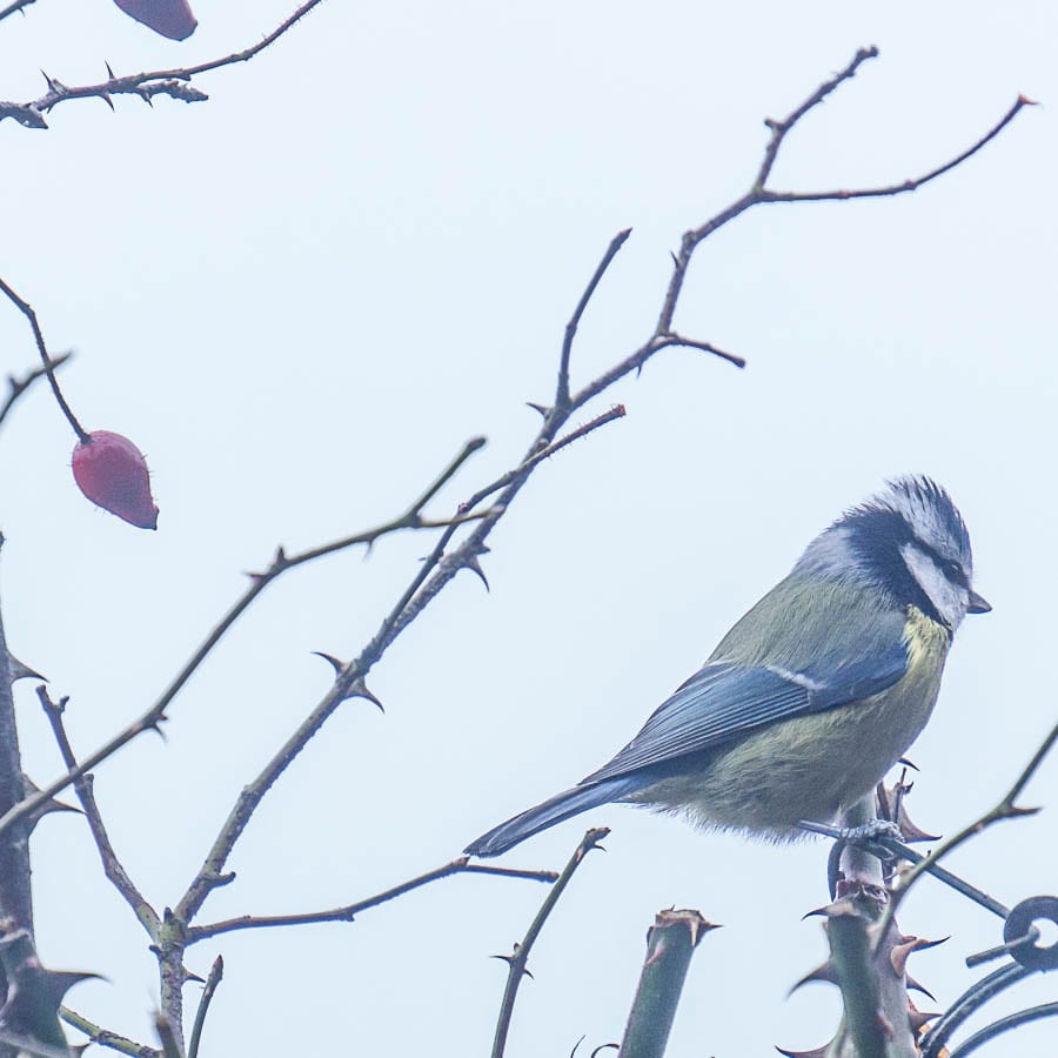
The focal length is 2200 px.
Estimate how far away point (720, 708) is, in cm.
41.4
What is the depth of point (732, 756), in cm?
40.8
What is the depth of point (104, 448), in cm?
29.2
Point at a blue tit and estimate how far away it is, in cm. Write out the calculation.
Position in the image: (801, 682)
Edges: (476, 855), (966, 541)
Apparent size = √((966 − 476)² + (855 − 541)²) = 582 px
Physical size ≈ 11.0 cm
Distance = focal length × physical size / apparent size = 2200 × 11.0 / 582 = 41.6 cm
